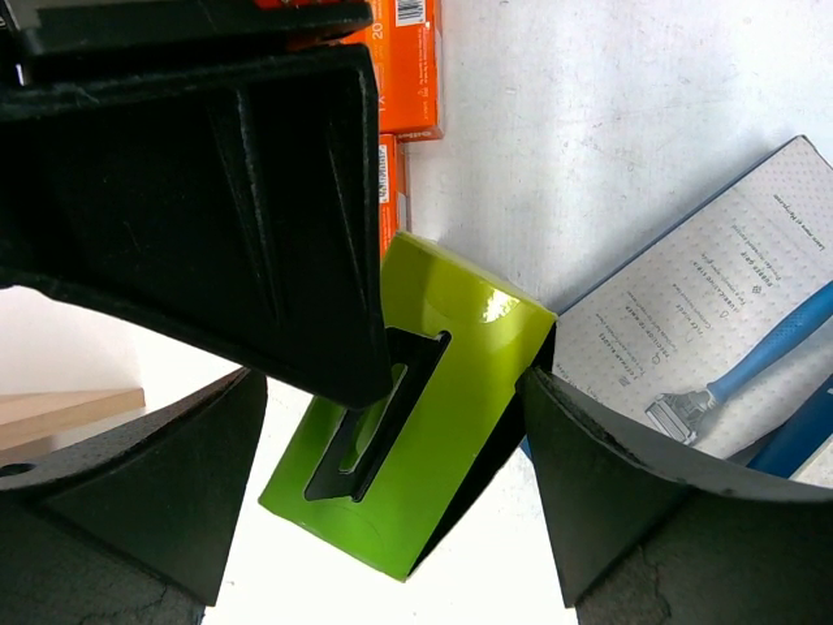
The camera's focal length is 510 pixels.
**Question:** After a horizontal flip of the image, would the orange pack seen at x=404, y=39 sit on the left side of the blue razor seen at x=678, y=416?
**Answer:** No

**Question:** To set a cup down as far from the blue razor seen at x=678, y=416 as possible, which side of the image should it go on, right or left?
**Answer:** Left

